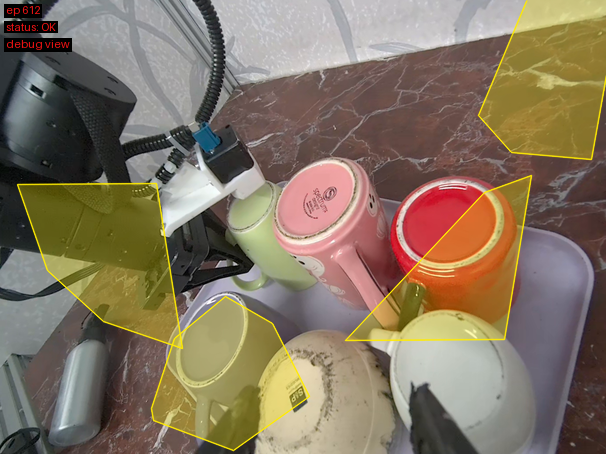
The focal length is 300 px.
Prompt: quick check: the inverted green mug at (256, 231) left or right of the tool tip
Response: Left.

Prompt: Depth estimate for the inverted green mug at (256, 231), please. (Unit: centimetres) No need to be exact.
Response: 27cm.

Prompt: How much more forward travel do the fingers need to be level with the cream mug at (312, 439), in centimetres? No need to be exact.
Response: 4cm.

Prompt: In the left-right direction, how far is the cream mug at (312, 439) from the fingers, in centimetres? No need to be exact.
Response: Left 1cm.

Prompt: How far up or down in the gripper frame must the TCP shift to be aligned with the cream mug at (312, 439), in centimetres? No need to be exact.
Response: Down 9cm.

